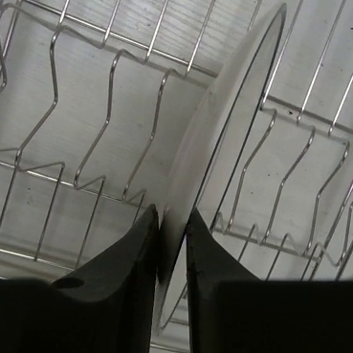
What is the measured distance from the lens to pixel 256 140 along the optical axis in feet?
1.010

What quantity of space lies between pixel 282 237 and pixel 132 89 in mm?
182

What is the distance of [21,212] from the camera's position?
11.59 inches

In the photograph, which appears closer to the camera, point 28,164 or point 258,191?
point 28,164

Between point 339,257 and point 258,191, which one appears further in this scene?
point 339,257

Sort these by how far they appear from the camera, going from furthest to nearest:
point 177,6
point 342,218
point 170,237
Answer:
point 342,218, point 177,6, point 170,237

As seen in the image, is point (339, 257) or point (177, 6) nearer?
point (177, 6)

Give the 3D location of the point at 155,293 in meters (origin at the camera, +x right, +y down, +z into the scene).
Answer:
(-0.007, 0.039, 0.127)

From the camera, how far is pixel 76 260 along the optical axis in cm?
31.0

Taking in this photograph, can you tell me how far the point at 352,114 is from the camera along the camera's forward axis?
0.314 metres

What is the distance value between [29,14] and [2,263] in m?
0.190

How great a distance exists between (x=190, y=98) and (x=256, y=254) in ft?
0.485

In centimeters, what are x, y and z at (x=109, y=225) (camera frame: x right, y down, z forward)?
(-5.4, 4.0, 30.7)

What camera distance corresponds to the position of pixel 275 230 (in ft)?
1.080

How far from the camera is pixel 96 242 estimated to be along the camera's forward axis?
309 millimetres

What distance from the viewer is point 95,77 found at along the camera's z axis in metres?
0.280

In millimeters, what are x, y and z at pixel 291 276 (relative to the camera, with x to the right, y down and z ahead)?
(106, 93, 343)

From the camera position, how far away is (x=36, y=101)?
0.912 ft

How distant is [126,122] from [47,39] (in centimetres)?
8.1

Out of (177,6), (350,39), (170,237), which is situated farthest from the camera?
(350,39)

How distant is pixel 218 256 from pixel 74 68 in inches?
8.81

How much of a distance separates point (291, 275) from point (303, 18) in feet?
0.729

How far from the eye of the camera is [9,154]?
28.4cm
